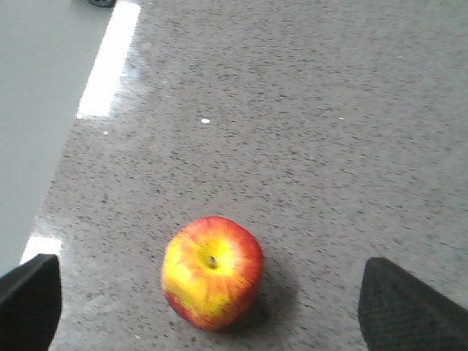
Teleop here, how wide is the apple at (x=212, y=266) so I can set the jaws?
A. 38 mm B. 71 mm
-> B
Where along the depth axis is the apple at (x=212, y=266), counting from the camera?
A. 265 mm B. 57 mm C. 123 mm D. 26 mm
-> A
